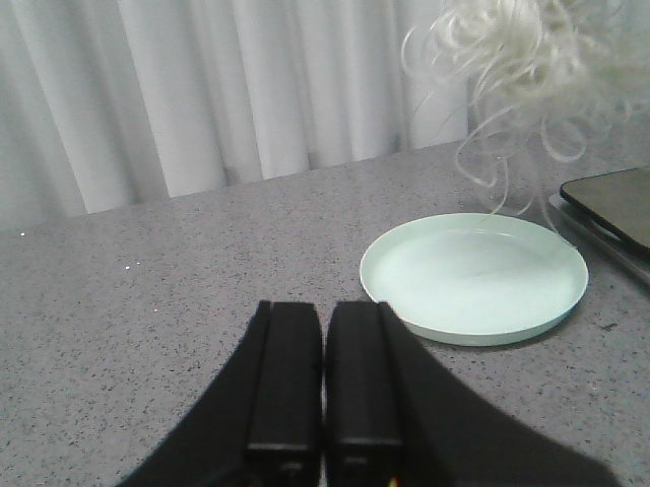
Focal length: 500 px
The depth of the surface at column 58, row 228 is 0.671 m.
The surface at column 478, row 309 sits 0.396 m from the camera.
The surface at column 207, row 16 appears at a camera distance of 0.653 m.
